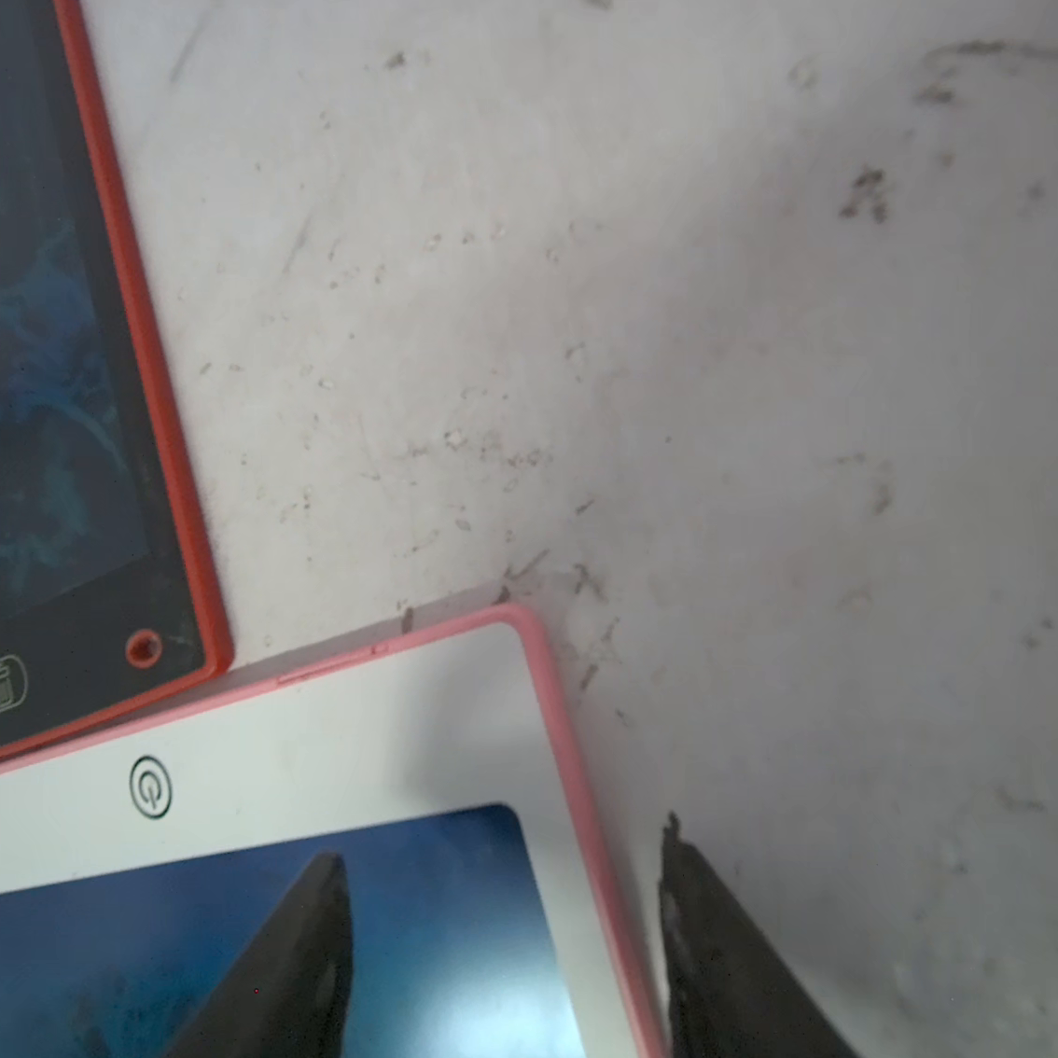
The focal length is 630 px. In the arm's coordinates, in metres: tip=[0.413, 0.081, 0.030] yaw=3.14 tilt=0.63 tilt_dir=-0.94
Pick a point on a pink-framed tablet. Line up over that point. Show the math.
Pink-framed tablet: pixel (291, 745)
Spot straight below the gripper: (533, 845)
Gap right in the picture ≈ -0.052 m
Gap up in the picture ≈ 0.010 m
Picture right, in the arm's axes = (cos(yaw), sin(yaw)) = (cos(3.14), sin(3.14)) = (-1.000, 0.002)
Picture up, in the arm's axes = (-sin(yaw), cos(yaw)) = (-0.002, -1.000)
Move = gap right × picture right + gap up × picture up = -0.052 × (-1.000, 0.002) + 0.010 × (-0.002, -1.000) = (0.052, -0.010) m
New position = tip + move = (0.413, 0.081) + (0.052, -0.010) = (0.465, 0.071) m
Length of the move = √(0.052² + (-0.010)²) = 0.053 m
Lined up already (within 0.02 m)? 0.053 ≥ 0.02, so no
